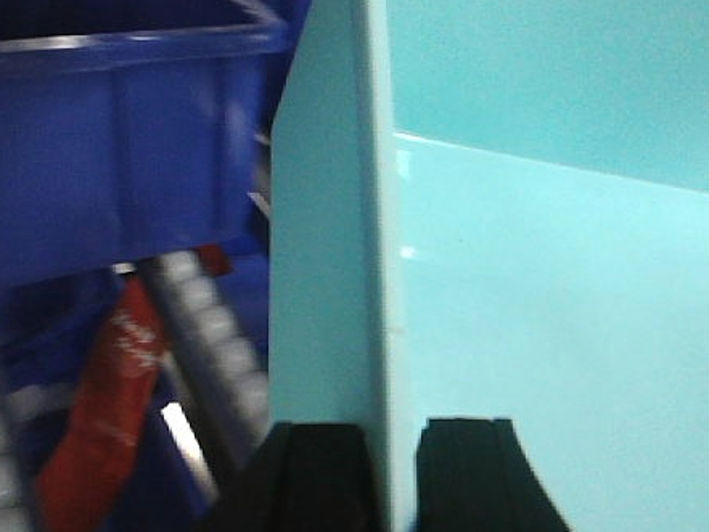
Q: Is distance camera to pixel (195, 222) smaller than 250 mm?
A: No.
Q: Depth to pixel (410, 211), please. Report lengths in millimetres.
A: 248 mm.
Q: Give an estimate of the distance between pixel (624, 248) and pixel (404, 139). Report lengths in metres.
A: 0.082 m.
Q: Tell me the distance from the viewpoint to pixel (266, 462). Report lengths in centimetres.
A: 10.4 cm.
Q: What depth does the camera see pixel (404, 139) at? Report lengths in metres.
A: 0.261 m.
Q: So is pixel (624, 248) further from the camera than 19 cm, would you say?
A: Yes.
